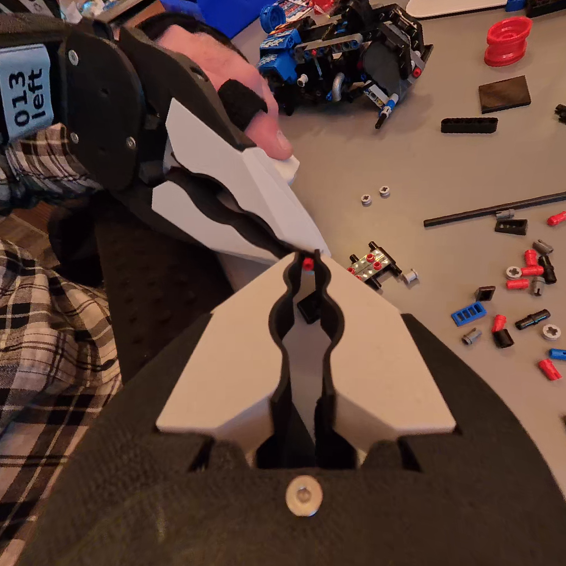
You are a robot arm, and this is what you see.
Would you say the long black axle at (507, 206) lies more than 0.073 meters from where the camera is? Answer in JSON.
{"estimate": true}
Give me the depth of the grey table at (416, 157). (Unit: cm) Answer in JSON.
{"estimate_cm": 24}
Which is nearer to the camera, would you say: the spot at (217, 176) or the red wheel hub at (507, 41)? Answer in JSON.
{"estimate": "spot at (217, 176)"}
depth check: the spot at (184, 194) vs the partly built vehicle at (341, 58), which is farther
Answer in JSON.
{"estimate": "partly built vehicle at (341, 58)"}
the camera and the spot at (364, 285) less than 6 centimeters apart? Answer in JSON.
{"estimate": false}
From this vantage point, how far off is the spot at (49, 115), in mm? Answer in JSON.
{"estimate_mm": 171}
